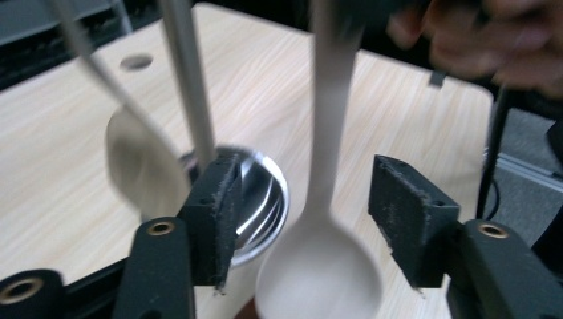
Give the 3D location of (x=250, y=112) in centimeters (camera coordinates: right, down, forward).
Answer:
(-4.3, -6.5, 39.7)

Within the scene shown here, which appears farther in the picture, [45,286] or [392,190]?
[392,190]

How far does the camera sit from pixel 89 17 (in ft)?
6.07

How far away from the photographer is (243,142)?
1.173 feet

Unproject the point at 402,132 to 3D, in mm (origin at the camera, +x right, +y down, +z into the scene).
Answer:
(163, -37, 387)

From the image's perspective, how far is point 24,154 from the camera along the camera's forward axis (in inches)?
12.86

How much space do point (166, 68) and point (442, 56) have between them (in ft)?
1.34

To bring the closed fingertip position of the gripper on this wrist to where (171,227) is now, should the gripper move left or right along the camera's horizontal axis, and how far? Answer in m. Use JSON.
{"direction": "left", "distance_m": 0.035}

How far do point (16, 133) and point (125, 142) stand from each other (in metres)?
0.29

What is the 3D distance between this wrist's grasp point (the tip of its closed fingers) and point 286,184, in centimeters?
20.5

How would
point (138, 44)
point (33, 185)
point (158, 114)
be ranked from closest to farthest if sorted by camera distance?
point (33, 185) → point (158, 114) → point (138, 44)

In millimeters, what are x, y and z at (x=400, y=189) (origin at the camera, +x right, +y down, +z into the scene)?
(35, 9, 85)

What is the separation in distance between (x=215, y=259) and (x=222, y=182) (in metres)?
0.02

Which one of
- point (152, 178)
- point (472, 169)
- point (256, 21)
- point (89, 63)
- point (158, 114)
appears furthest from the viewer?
point (256, 21)

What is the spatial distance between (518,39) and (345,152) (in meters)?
0.22

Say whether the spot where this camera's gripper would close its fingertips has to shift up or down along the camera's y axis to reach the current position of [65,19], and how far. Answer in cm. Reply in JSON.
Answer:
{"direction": "up", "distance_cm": 6.1}

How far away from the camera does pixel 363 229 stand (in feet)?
0.94

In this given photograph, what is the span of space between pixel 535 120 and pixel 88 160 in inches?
75.23

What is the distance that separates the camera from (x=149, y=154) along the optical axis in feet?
0.57

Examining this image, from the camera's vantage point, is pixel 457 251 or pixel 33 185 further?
pixel 33 185

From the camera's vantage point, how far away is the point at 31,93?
0.40 metres

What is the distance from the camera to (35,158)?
324mm

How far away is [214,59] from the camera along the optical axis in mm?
484

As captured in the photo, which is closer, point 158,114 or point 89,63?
point 89,63

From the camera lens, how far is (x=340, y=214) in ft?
0.97

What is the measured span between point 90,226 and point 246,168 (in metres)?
0.16

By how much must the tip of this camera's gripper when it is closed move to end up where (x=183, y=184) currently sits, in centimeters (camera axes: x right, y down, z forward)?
(-7.0, 0.8, 6.4)
